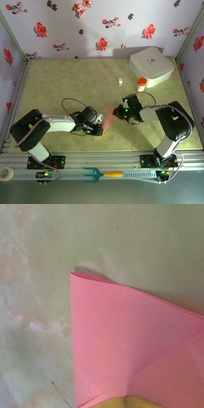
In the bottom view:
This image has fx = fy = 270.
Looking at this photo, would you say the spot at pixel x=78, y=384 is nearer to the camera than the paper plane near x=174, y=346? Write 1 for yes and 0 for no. 0
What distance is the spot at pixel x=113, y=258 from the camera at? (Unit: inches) 3.4 inches
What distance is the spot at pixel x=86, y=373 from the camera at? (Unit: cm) 11.2 centimetres
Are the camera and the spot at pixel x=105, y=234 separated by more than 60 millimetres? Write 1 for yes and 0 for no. 1
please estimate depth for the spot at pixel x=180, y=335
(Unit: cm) 7.0 centimetres
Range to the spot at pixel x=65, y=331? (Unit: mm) 120 millimetres
